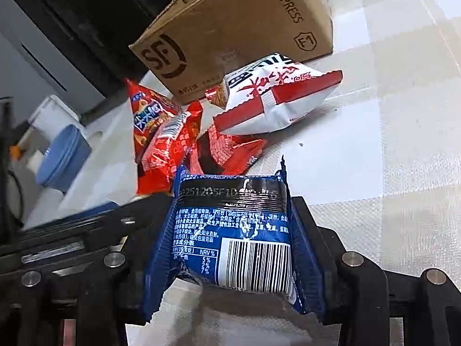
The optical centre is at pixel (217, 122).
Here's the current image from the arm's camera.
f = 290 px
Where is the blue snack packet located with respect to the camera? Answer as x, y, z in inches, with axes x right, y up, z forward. (0.0, -1.5, 3.8)
